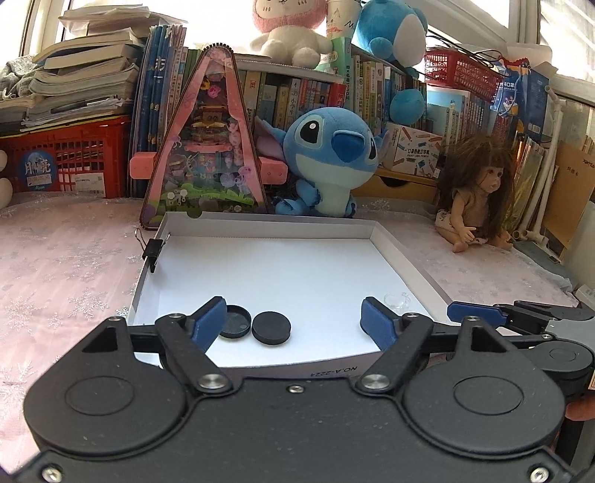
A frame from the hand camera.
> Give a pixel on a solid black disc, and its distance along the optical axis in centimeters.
270,327, 23 centimeters
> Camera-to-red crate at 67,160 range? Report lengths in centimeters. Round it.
34
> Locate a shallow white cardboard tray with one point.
268,227
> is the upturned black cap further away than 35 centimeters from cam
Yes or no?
no
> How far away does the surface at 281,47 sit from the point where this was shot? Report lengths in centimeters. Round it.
43
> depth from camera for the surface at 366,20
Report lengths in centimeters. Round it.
44
